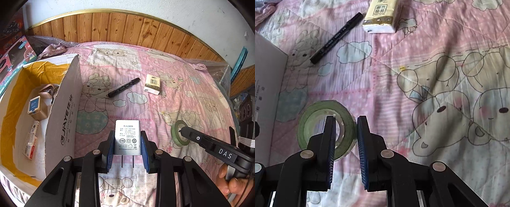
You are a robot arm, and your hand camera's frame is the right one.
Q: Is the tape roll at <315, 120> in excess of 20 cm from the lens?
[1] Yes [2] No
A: 2
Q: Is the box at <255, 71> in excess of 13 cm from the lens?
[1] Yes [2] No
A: 1
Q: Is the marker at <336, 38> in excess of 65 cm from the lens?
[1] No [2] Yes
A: 1
